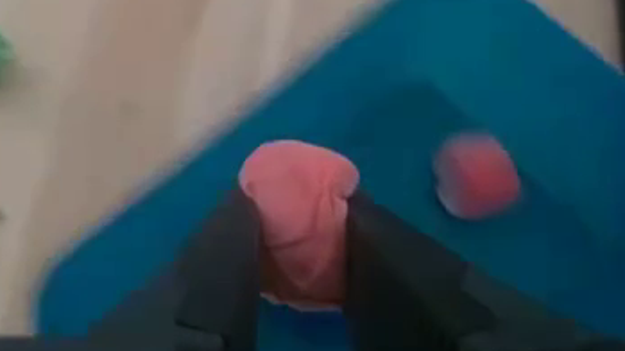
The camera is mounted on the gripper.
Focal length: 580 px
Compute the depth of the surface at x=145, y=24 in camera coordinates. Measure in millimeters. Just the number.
257
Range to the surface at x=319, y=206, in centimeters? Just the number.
9.9
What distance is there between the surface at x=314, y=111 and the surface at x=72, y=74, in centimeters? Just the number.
11.5
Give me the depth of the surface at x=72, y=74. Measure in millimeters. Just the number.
248
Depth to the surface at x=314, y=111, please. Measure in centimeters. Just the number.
21.4
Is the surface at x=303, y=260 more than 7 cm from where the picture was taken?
Yes.
